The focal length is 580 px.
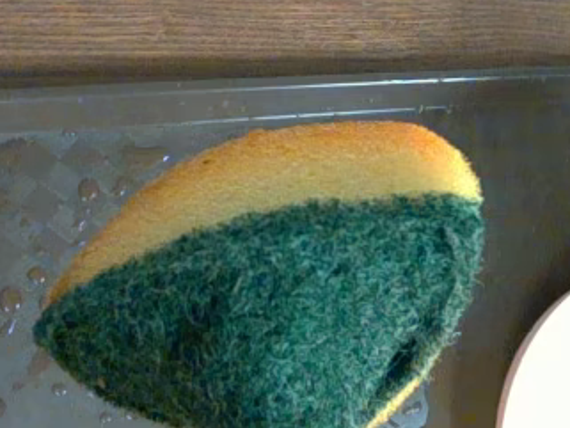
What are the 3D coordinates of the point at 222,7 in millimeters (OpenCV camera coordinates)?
(-29, -95, 270)

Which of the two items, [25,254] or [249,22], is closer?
[25,254]

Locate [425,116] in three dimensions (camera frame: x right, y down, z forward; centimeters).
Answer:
(7.2, -5.0, 29.4)

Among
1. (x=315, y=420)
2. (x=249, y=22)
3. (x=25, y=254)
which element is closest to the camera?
(x=315, y=420)

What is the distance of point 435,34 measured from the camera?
300mm

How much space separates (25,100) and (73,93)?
1.9cm

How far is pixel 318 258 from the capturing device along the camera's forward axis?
0.230 ft

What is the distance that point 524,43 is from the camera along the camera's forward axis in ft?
1.038

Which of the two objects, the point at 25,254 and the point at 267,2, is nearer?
the point at 25,254

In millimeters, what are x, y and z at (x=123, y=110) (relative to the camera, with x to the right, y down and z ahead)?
(-69, -44, 251)

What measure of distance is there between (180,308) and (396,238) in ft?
0.093

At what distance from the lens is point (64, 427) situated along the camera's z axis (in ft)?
0.781

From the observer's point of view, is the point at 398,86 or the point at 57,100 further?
the point at 398,86

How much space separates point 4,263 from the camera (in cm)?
23.6

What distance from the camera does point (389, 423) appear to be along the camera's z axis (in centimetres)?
27.8

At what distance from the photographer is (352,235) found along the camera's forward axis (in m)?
0.071

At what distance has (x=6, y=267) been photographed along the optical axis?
0.236 m

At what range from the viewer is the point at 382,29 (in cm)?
29.2

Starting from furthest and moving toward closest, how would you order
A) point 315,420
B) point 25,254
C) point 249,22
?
point 249,22 → point 25,254 → point 315,420

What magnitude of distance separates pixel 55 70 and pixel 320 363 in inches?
8.63

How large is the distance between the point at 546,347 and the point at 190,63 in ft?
0.726

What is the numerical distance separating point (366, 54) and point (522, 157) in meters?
0.104
